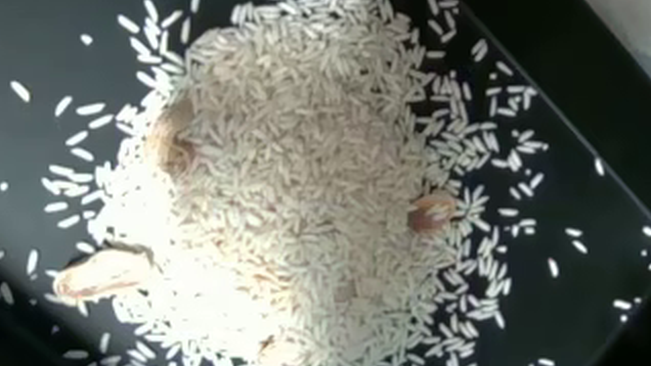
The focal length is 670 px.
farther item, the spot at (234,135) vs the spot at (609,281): the spot at (609,281)
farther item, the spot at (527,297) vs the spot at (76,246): the spot at (527,297)
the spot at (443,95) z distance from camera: 21.7 centimeters
